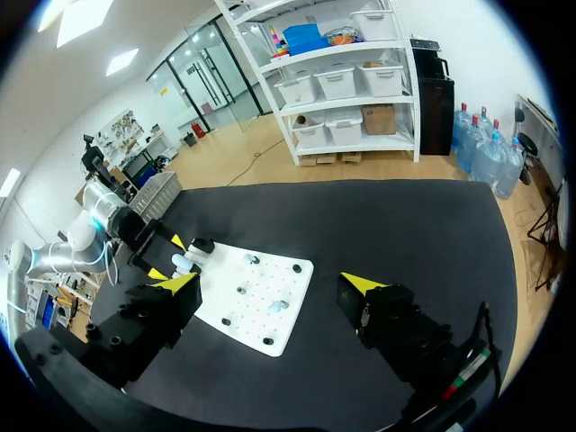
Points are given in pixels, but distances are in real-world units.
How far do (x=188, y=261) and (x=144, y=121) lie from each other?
15.875 ft

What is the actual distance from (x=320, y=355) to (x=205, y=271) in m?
0.27

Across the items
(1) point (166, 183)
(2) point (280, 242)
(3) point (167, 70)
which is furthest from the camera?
(3) point (167, 70)

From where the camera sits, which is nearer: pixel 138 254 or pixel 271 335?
pixel 271 335

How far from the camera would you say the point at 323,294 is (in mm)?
248

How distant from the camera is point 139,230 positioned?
0.34 m

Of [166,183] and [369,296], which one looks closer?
[369,296]

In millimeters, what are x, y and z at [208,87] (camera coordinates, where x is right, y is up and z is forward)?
(-1439, 2590, 3247)

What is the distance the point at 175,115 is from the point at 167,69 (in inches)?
51.56

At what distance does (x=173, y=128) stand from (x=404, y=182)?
17.290ft

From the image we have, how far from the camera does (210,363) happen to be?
0.730 ft

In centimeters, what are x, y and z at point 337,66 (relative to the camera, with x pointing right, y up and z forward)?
(49.8, 118.1, 117.5)

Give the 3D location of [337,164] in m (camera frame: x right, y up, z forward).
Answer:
(0.547, 0.412, 1.627)

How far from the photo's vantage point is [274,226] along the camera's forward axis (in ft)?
1.23

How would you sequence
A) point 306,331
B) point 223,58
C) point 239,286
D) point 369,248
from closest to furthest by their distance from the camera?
point 306,331 → point 369,248 → point 239,286 → point 223,58

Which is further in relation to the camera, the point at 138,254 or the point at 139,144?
the point at 139,144

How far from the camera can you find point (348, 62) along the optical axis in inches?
47.11

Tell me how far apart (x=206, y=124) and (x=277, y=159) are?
2.96 m

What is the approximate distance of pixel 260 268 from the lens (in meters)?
0.31

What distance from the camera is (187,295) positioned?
0.09m

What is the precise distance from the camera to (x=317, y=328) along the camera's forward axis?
0.22 m

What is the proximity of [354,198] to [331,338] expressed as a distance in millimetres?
249

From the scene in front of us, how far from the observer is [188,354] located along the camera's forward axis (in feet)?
0.79
